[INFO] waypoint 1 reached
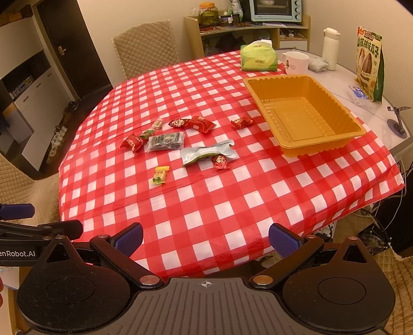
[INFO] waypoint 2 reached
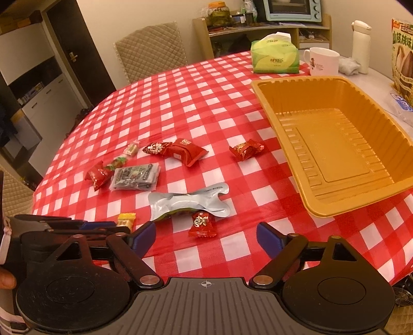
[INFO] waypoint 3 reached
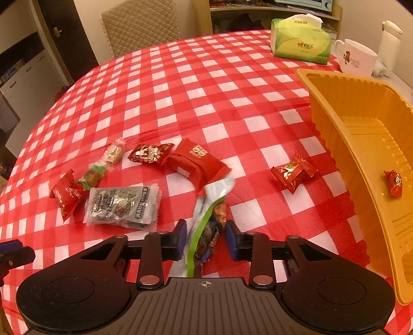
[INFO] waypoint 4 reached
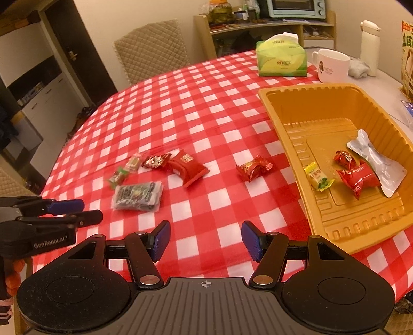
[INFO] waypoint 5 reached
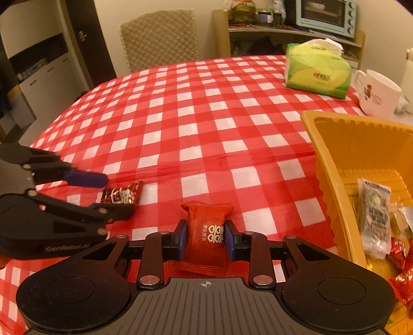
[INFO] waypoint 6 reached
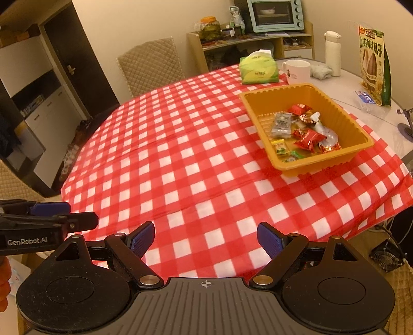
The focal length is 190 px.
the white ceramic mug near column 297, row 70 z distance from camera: 19 in
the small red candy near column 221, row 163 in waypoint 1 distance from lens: 14 in
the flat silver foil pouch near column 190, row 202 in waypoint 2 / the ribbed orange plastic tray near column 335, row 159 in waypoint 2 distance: 9 in
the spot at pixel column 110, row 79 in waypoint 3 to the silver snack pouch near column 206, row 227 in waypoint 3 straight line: 18 in
